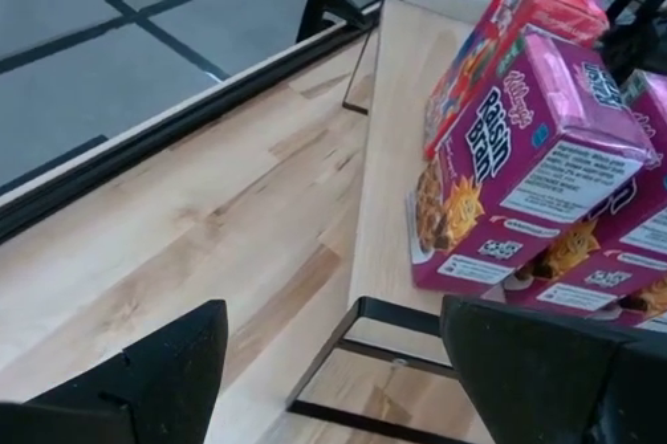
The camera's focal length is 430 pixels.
Operator: Would the pink box at (x=647, y=229) be right of centre in a horizontally flipped copy of this image?
A. no
B. yes
Robot: A.
Operator: Which side of the photo is the magenta-pink rectangular cardboard cereal box at (x=544, y=146) not on, left or right?
A. right
B. left
Robot: B.
Operator: If an object at the centre and the orange box at (x=570, y=20) were listed from right to left, would the orange box at (x=570, y=20) be listed before or after the centre object?
A. before
B. after
Robot: A.
Operator: A hand reaching in from which edge of the photo is less likely to knock the pink box at (x=647, y=229), right or left?
A. left
B. right
Robot: A.
